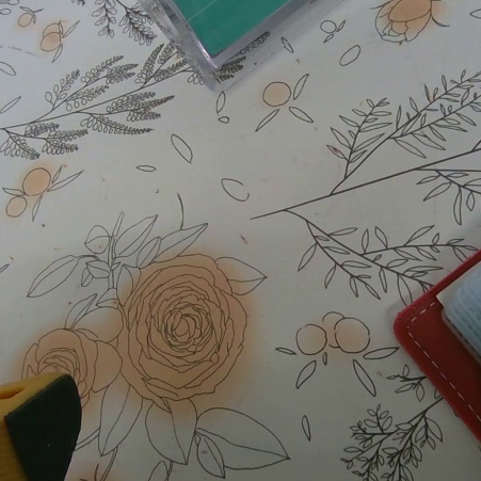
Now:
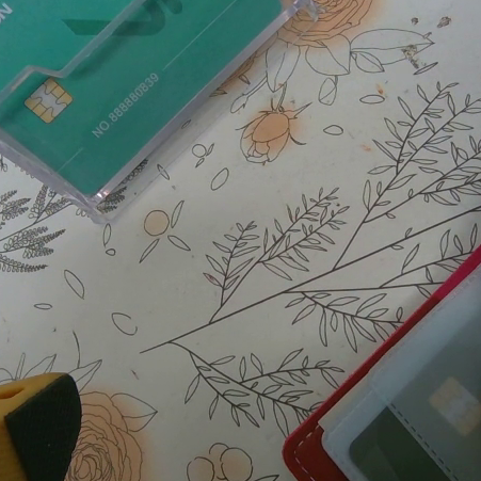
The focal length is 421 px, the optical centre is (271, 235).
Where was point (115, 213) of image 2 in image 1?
[232, 82]
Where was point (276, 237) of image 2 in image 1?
[411, 115]
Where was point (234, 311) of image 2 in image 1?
[359, 185]
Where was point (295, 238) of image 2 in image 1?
[432, 117]
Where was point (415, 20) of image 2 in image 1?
out of view
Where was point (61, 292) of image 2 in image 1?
[166, 156]
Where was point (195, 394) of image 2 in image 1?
[310, 262]
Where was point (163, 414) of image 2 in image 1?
[273, 280]
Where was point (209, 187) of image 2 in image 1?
[338, 62]
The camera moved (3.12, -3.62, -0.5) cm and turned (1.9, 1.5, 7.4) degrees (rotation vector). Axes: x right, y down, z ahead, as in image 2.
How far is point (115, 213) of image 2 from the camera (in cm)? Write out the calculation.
Match in image 1: (232, 82)
Lens distortion: small
Without the rotation = (232, 82) rotated by (-1.9, -1.5, -7.4) degrees = (203, 104)
Shift in y = 104 - 213 = -109 px
Pixels from centre = 104 - 235 = -131 px
Depth = (focal length * move down - pixels from centre * move ahead) / shift = (421 * (-3.62) - (-131) * (-0.5)) / (-109) = (-1524.02 - 65.5) / (-109) = -1589.52 / (-109) = 14.6 cm
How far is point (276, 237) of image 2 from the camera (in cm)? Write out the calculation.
Match in image 1: (411, 115)
Lens distortion: small
Without the rotation = (411, 115) rotated by (-1.9, -1.5, -7.4) degrees = (382, 115)
Shift in y = 115 - 237 = -122 px
Pixels from centre = 115 - 235 = -120 px
Depth = (focal length * move down - pixels from centre * move ahead) / shift = (421 * (-3.62) - (-120) * (-0.5)) / (-122) = (-1524.02 - 60) / (-122) = -1584.02 / (-122) = 13.0 cm
